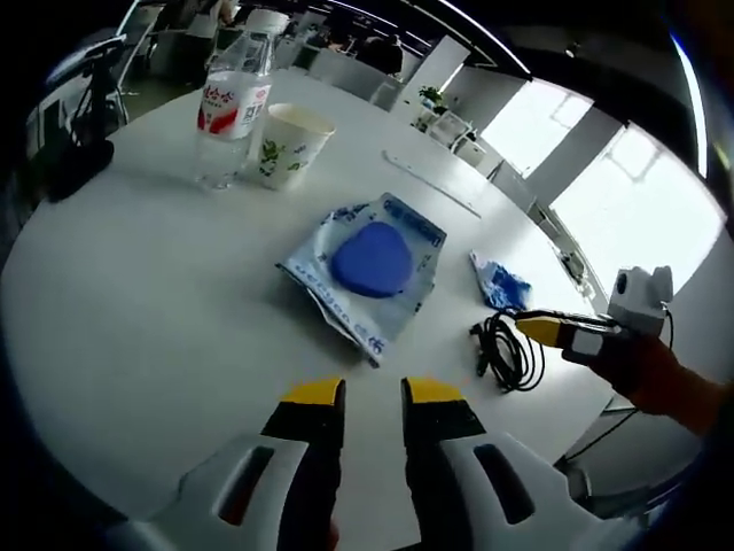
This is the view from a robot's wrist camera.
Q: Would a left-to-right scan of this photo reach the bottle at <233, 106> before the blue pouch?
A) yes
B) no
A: A) yes
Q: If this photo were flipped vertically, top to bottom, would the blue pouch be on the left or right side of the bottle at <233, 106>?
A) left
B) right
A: B) right
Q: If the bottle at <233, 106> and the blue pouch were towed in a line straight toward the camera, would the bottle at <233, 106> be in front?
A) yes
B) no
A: A) yes
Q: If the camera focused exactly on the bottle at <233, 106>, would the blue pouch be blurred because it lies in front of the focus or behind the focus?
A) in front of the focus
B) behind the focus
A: B) behind the focus
